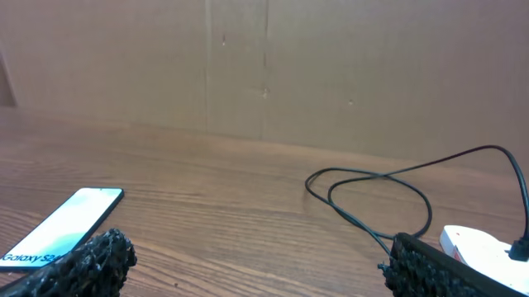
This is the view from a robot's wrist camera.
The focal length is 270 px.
**Question:** If a robot used the phone's position as its estimate of where the connector is, which way would that estimate be off in the image, right or left?
**Answer:** left

**Question:** Which side of the connector is the phone not on, left or right?
**Answer:** right

